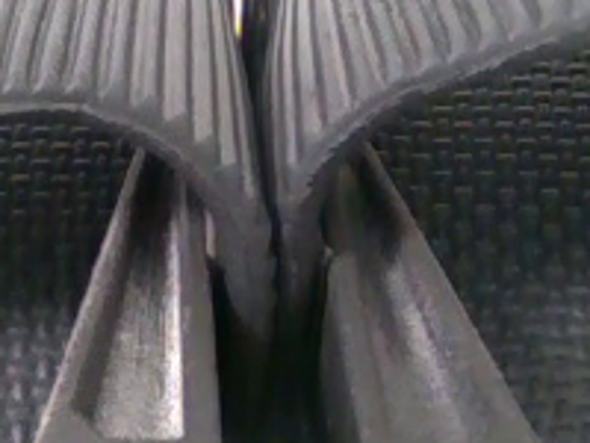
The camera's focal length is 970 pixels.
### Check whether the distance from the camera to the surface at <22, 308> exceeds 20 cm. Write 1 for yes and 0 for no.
0

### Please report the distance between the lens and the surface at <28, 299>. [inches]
4.1 in.

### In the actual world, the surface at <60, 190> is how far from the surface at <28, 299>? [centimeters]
Estimated: 1.5 cm.

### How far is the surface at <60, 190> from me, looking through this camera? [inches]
4.4 in from the camera.

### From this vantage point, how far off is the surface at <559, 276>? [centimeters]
The camera is 11.6 cm from the surface at <559, 276>.

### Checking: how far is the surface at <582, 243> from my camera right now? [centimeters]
11.9 cm or so.

